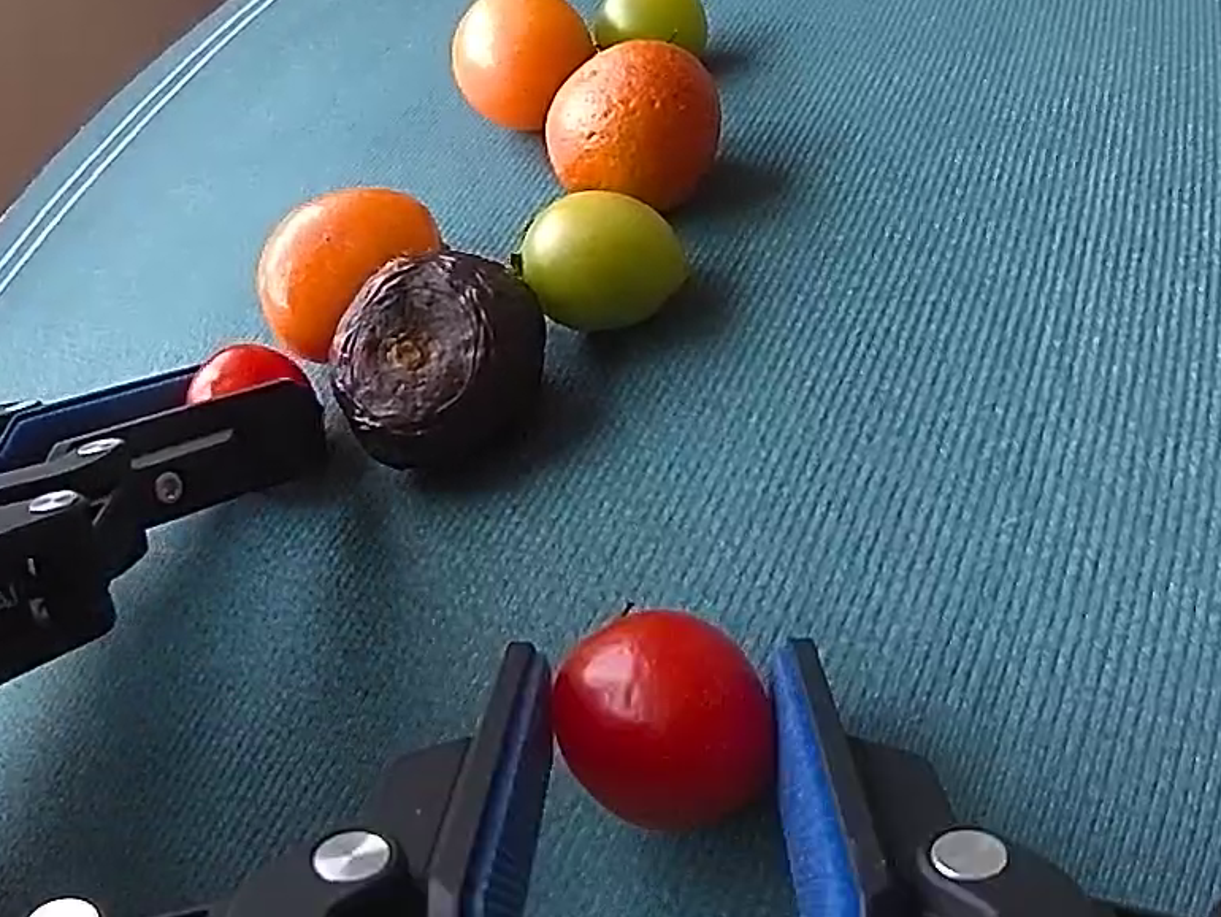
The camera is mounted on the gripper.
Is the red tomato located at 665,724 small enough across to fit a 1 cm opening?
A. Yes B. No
B
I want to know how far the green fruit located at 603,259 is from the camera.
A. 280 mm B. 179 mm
B
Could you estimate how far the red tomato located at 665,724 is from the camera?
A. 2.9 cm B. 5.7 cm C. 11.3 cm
C
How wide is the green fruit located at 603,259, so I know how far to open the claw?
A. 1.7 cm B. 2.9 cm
B
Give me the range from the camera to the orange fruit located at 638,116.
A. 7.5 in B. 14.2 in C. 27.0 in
A
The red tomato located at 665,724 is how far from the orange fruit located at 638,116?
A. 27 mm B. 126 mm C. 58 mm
B
